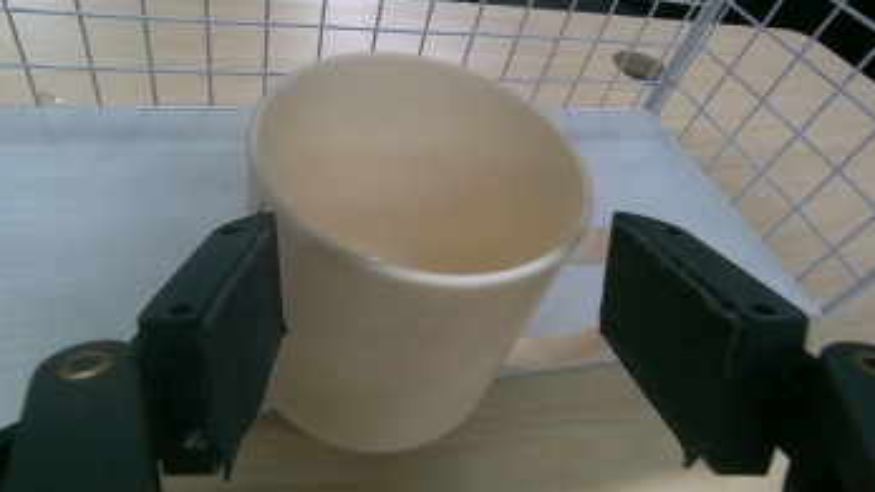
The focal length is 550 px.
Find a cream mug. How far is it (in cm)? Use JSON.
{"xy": [419, 177], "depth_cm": 18.3}
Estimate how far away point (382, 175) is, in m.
0.18
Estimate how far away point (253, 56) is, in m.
0.33
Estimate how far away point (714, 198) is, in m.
0.30
